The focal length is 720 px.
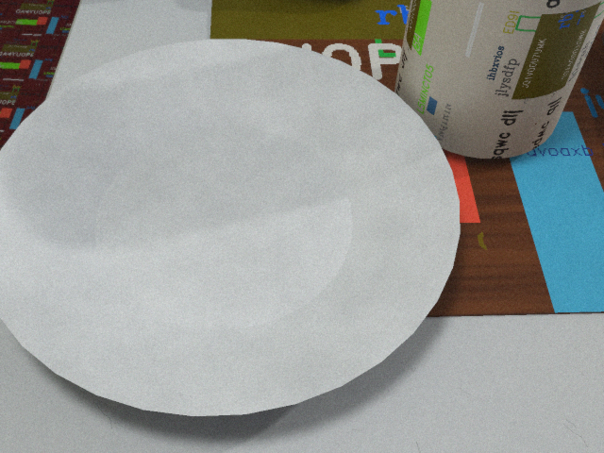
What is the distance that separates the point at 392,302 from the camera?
0.802 ft

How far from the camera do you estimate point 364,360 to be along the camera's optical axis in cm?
22.6

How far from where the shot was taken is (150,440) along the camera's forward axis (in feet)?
0.755

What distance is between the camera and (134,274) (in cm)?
26.2

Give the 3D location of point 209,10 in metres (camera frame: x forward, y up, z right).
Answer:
(0.365, 0.109, -0.047)

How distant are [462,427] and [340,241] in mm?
81

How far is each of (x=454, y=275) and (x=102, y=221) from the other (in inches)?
5.34

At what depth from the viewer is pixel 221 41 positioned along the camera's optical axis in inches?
12.48

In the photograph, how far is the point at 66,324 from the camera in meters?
0.237

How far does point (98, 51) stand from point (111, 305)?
0.486 feet

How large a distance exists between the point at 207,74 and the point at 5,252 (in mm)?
116

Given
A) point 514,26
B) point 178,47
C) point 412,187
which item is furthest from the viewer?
point 178,47

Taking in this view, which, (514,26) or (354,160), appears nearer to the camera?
(514,26)

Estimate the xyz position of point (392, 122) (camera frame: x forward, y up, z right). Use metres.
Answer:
(0.295, 0.043, 0.037)

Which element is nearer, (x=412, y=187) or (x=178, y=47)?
(x=412, y=187)

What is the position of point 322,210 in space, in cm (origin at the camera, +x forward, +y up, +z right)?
(28.2, 0.6, 0.8)

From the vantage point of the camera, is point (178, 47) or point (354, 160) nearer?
point (354, 160)

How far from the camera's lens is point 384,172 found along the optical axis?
286 mm

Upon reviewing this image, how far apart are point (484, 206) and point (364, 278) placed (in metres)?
0.067

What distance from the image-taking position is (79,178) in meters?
0.282

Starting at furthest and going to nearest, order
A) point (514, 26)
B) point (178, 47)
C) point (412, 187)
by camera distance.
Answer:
point (178, 47), point (412, 187), point (514, 26)

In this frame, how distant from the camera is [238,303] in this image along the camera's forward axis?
0.839 feet

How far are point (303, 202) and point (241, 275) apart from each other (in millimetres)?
42
